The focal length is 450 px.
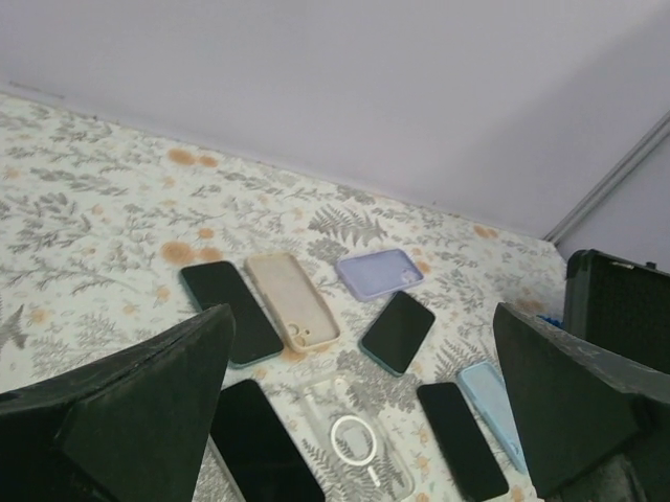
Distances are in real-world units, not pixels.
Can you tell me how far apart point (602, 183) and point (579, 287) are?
445 millimetres

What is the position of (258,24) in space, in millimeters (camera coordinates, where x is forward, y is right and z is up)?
(642, -107, 319)

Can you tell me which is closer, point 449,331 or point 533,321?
point 533,321

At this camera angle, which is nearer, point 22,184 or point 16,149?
point 22,184

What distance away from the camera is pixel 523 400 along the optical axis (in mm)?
115

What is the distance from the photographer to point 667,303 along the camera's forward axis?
74.2 centimetres

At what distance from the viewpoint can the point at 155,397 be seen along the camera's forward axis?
98 millimetres

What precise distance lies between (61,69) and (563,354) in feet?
2.469

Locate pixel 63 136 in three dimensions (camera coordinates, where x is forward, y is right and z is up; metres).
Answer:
(0.629, -0.364, 0.154)

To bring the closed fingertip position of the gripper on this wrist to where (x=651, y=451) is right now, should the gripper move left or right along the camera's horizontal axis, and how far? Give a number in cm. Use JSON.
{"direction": "right", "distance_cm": 3.8}

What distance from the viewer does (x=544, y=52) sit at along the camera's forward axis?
0.736 meters

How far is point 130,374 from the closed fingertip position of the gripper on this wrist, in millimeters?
76

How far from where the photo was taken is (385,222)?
2.677ft

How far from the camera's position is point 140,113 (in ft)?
2.325

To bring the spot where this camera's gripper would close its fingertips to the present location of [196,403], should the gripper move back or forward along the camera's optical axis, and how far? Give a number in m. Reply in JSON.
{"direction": "back", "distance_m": 0.028}

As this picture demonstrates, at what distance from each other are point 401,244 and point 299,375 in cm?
35.3

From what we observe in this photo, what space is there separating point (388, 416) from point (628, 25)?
749 millimetres

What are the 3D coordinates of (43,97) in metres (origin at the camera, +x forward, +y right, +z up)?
(0.664, -0.411, 0.217)

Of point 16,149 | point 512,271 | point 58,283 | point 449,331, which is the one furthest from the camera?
point 512,271

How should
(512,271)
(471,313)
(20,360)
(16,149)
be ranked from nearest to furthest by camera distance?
(20,360)
(16,149)
(471,313)
(512,271)

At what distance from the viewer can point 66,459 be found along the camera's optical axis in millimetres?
71

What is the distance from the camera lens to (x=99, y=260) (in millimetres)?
514

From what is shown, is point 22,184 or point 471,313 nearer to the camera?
point 22,184

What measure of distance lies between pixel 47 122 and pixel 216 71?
0.776 feet

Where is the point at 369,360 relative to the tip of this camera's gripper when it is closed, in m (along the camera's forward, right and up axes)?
(0.424, 0.036, -0.120)

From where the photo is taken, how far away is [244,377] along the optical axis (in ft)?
1.592

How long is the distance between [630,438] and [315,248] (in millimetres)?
622
